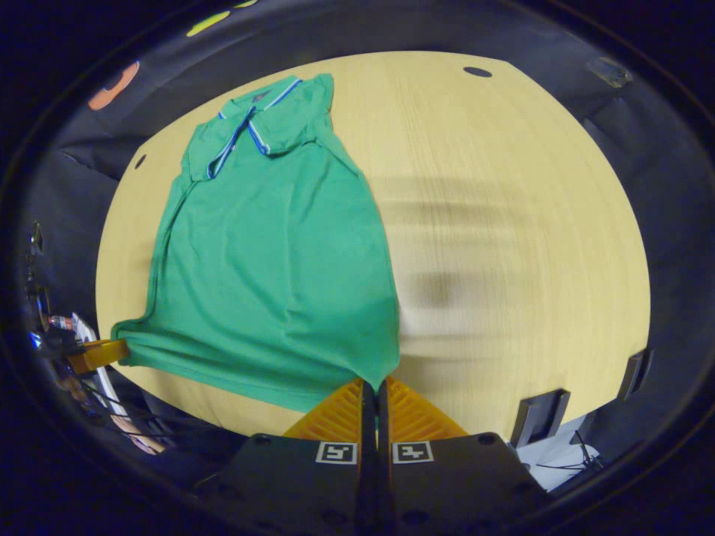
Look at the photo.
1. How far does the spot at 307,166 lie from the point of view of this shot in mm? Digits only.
238
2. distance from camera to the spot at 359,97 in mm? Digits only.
261
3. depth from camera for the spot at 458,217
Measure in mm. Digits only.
200
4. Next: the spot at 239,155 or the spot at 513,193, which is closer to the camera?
spot at 513,193
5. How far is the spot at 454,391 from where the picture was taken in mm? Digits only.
173
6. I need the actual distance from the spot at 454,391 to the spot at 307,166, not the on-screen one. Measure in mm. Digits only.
295
